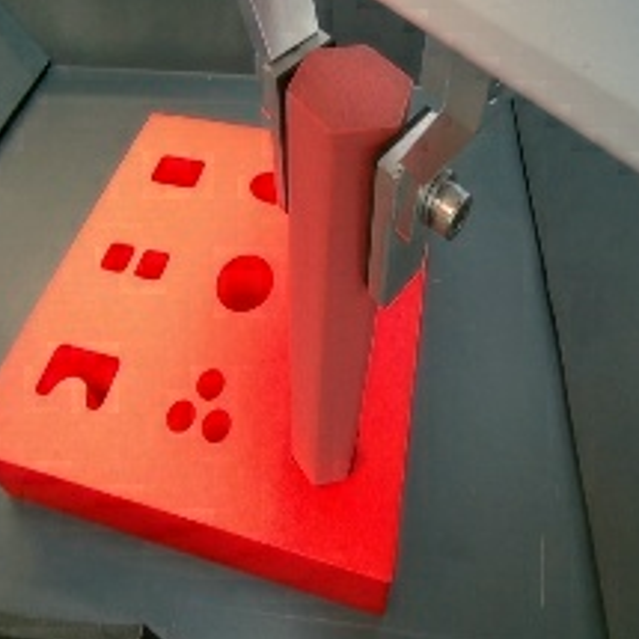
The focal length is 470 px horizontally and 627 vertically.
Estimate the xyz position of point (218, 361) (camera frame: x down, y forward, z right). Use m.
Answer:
(0.018, 0.261, -0.057)

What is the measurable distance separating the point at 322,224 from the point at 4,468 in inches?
8.57

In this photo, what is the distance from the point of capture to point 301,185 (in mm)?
131

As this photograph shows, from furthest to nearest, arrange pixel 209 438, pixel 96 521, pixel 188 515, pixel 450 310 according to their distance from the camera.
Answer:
pixel 450 310 → pixel 96 521 → pixel 209 438 → pixel 188 515

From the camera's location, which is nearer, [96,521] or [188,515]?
[188,515]

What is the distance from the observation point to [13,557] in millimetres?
263

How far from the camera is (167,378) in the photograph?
0.843ft

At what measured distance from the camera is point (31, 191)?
1.343 feet

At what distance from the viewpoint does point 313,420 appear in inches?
7.66

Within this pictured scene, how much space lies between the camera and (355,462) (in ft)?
0.759

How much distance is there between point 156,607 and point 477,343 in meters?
0.236

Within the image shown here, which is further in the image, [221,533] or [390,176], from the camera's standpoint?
[221,533]

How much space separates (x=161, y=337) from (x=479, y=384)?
20.4 centimetres

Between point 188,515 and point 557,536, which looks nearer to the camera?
point 188,515

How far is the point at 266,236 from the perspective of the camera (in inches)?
12.05

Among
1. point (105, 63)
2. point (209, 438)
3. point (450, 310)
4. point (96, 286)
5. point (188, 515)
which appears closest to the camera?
point (188, 515)

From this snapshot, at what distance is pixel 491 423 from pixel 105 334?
24.1 centimetres

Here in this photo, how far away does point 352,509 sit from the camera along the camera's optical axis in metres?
0.220

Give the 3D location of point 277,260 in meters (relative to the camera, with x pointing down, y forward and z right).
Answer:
(-0.028, 0.296, -0.026)

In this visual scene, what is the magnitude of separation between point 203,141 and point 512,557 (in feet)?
0.983

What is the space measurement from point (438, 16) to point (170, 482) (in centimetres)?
20.4

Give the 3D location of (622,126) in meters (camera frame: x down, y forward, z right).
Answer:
(-0.020, 0.064, 0.042)

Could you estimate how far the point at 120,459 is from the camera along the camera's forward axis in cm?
23.5
